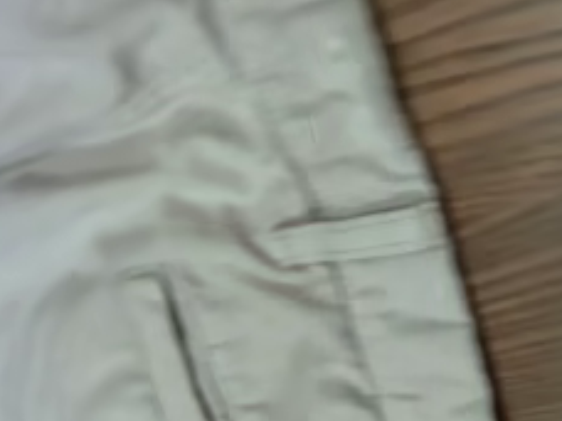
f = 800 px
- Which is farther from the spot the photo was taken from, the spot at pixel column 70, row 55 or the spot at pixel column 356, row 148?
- The spot at pixel column 70, row 55 is further away.
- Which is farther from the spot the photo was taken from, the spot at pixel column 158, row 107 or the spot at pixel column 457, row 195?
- The spot at pixel column 158, row 107 is further away.
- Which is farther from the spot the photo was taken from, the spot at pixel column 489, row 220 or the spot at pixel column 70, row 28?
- The spot at pixel column 70, row 28 is further away.
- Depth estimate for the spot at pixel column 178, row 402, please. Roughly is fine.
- Close to 30 cm.
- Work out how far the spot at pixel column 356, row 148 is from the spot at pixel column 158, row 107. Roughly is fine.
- Approximately 7 cm.
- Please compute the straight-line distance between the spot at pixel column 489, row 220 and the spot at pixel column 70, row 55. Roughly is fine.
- My estimate is 15 cm.
